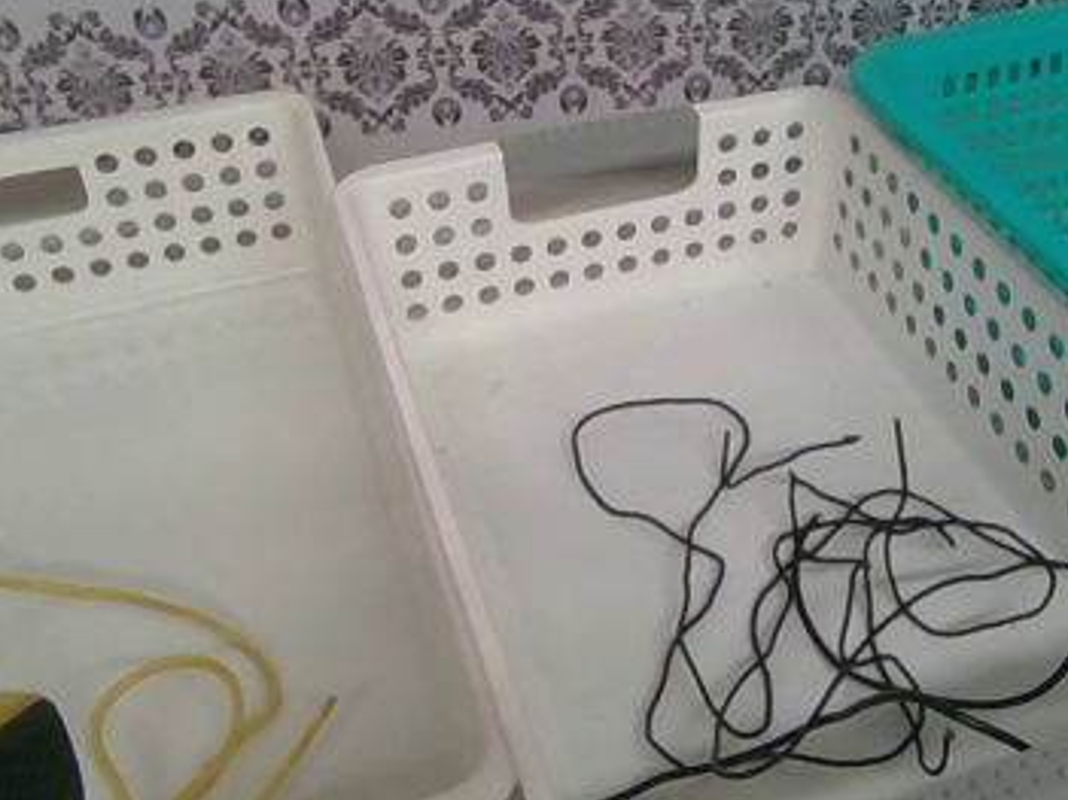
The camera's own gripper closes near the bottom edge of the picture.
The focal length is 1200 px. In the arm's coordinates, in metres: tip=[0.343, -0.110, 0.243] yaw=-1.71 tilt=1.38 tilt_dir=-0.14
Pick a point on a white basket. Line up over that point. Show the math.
White basket: at (795, 278)
Going straight down, the gripper lands: below the picture
Error right in the picture ~ 0.059 m
Error up in the picture ~ 0.372 m
Picture right, in the arm's axes = (cos(yaw), sin(yaw)) = (cos(-1.71), sin(-1.71)) = (-0.139, -0.990)
Picture up, in the arm's axes = (-sin(yaw), cos(yaw)) = (0.990, -0.139)
Move = error right * picture right + error up * picture up = 0.059 * (-0.139, -0.990) + 0.372 * (0.990, -0.139) = (0.360, -0.110) m
New position = tip + move = (0.343, -0.110) + (0.360, -0.110) = (0.703, -0.220) m
Length of the move = sqrt(0.360**2 + (-0.110)**2) = 0.376 m
Lined up to begin with (within 0.02 m)? 0.376 >= 0.02, so no
